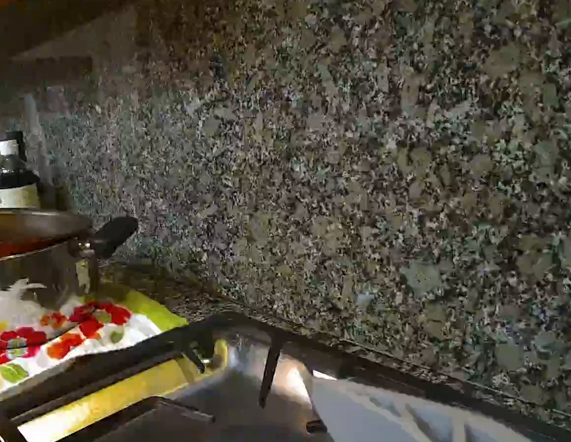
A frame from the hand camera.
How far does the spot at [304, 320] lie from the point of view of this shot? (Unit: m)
0.494
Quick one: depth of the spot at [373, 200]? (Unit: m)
0.418
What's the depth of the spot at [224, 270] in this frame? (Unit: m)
0.558
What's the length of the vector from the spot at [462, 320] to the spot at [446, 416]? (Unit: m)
0.325
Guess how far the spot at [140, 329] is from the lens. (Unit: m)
0.472
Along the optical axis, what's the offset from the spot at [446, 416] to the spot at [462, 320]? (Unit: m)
0.304
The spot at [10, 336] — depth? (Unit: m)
0.428
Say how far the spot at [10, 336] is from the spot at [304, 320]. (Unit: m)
0.302
